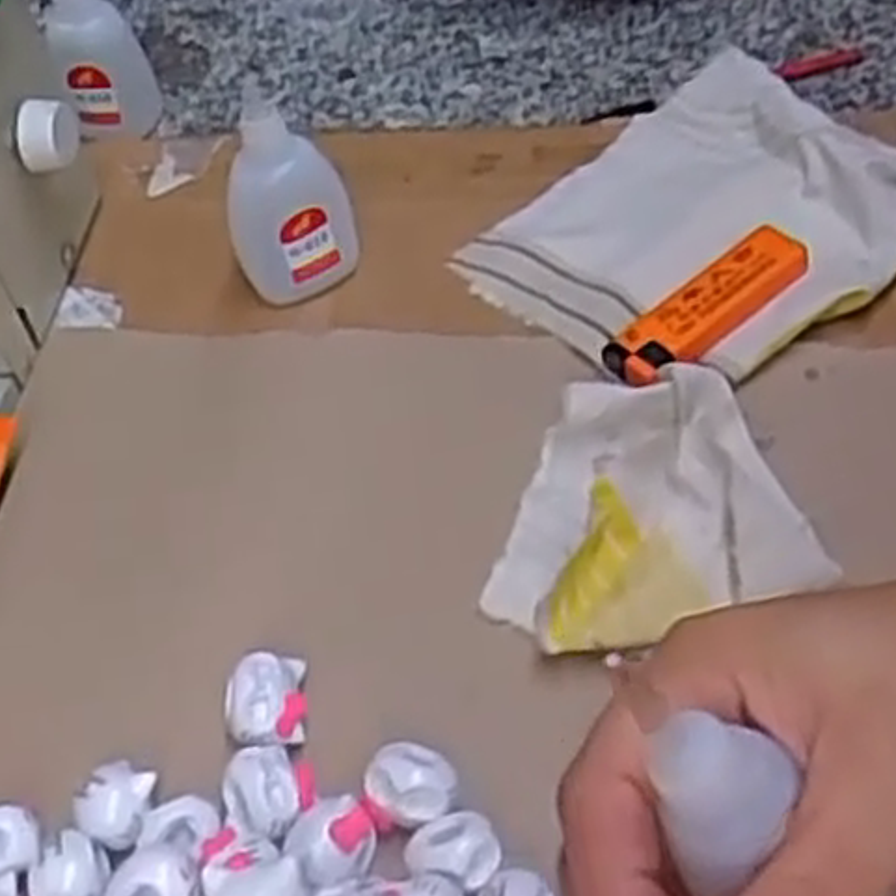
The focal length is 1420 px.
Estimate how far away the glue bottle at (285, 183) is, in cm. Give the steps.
Edges: (248, 89), (317, 296)
Physical size ≈ 7.9 cm
Size in the image = √((317 − 248)² + (296 − 89)²) = 218 px
Depth = focal length × physical size / size in the image = 1420 × 7.9 / 218 = 51.5 cm
